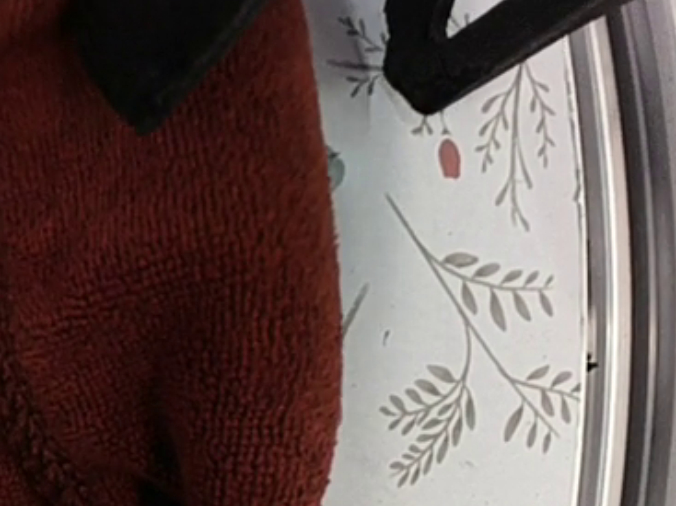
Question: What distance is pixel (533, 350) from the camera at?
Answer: 13.6 cm

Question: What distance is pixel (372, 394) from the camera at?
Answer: 12.1 cm

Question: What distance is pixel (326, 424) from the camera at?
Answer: 8.5 cm

